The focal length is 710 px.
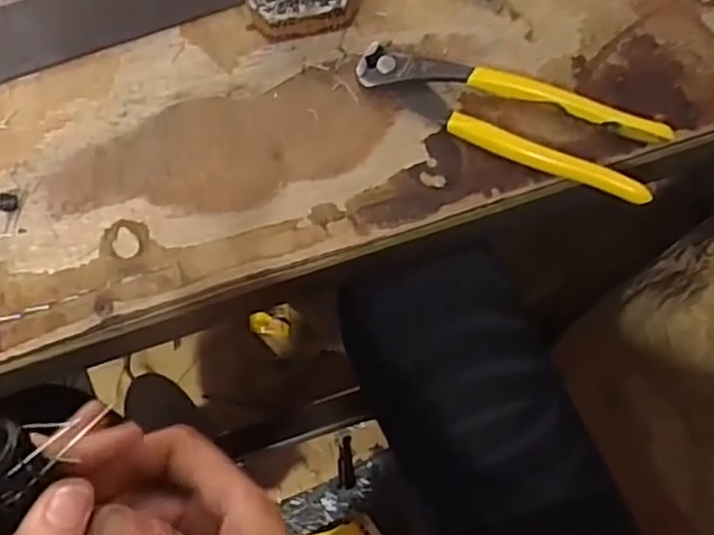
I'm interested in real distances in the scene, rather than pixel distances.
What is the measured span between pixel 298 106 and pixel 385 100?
0.159 ft

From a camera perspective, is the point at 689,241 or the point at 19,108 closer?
the point at 19,108

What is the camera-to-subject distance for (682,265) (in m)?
0.530

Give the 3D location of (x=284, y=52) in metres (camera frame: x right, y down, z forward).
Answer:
(-0.042, -0.124, 0.407)

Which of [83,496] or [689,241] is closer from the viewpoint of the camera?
[83,496]

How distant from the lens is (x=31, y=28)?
40.0 centimetres

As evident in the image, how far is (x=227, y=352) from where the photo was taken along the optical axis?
3.542 ft

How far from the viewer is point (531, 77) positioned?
391 millimetres

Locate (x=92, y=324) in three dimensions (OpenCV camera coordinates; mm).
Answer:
(-133, 29, 356)

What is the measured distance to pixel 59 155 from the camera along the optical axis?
0.392m

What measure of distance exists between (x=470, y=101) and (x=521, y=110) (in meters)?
0.027

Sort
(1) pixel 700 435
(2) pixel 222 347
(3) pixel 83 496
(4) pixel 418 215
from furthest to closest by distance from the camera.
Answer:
1. (2) pixel 222 347
2. (1) pixel 700 435
3. (4) pixel 418 215
4. (3) pixel 83 496

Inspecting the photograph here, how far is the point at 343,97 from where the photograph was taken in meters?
0.396

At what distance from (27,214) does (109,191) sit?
4.5 centimetres

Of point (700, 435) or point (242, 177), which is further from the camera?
point (700, 435)

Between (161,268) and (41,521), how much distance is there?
16.4 cm

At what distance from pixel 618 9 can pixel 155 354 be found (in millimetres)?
853

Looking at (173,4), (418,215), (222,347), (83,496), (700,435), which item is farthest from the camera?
(222,347)

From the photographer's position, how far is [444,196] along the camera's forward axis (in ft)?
1.210

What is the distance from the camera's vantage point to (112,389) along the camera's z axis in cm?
104.0

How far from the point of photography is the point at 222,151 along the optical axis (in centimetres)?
39.1

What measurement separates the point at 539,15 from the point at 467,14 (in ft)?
0.134

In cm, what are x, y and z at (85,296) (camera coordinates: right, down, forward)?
(-13.9, 1.5, 36.1)
